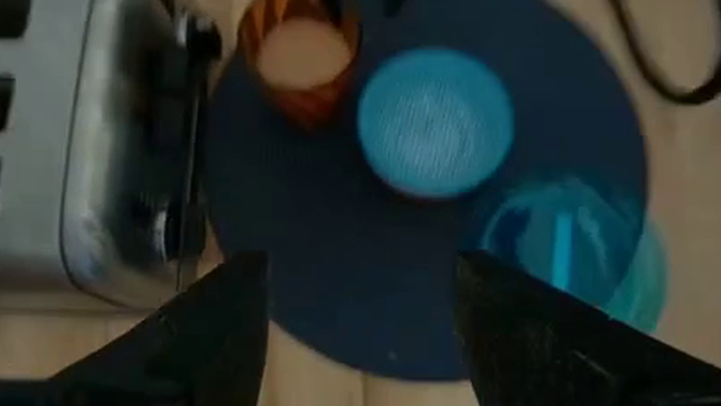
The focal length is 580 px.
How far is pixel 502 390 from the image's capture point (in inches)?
3.50

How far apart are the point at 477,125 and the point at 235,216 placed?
0.209 meters

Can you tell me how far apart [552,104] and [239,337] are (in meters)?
0.484

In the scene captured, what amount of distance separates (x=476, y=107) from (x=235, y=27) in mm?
238

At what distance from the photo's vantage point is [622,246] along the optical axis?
48.0 centimetres

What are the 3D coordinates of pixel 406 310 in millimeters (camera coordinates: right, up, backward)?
(35, -85, -465)

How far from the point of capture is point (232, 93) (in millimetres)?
508

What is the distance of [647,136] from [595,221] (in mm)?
94

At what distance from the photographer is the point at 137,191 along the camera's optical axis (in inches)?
13.69

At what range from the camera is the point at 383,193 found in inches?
19.24

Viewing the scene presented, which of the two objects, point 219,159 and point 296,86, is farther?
point 219,159

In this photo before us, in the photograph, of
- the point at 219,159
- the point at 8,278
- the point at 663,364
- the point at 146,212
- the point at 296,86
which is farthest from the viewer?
the point at 219,159

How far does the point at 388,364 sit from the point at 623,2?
15.44 inches

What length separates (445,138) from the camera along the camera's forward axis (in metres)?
0.442

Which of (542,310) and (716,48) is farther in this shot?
(716,48)

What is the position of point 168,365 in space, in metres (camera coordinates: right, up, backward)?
(-0.021, -0.017, -0.061)

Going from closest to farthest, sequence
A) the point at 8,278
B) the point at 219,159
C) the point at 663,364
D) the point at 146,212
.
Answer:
the point at 663,364
the point at 8,278
the point at 146,212
the point at 219,159

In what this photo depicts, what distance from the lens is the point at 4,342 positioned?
1.499 feet

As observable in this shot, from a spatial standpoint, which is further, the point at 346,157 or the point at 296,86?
the point at 346,157

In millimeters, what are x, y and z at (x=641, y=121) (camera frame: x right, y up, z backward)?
(242, 70, -511)

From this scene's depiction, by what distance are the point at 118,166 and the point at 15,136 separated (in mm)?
57

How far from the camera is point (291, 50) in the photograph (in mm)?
434

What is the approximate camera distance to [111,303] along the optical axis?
0.385m
